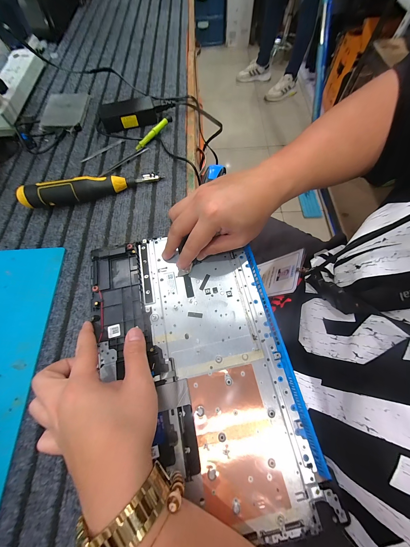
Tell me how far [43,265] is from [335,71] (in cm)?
214.8

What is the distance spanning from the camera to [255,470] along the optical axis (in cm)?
20.6

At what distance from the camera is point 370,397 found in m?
0.179

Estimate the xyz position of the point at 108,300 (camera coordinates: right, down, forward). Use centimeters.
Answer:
(-13.5, 3.8, 28.0)

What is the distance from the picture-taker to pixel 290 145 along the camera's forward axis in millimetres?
257

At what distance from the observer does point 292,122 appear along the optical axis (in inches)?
64.99

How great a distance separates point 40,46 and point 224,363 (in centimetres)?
101.4

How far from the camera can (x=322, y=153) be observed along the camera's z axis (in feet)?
0.795

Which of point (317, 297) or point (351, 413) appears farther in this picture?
point (317, 297)

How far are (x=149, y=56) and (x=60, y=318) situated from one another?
0.720 m

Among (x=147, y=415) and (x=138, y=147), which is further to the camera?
(x=138, y=147)

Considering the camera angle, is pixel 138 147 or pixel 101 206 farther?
pixel 138 147

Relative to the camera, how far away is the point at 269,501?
196 mm

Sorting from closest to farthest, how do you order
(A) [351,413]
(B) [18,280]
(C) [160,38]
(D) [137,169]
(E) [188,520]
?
(E) [188,520] < (A) [351,413] < (B) [18,280] < (D) [137,169] < (C) [160,38]

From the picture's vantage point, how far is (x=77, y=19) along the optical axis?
68.2 centimetres

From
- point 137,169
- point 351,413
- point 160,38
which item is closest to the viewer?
point 351,413

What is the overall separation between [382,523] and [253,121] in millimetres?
2001

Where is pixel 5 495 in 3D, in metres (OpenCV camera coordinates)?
(-0.208, 0.231, 0.209)

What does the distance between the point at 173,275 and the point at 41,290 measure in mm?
194

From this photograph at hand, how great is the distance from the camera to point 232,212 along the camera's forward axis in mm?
224

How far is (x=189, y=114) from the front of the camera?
1.456 ft

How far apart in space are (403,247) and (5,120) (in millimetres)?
737

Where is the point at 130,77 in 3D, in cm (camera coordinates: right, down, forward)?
(-18.7, -49.0, 50.3)
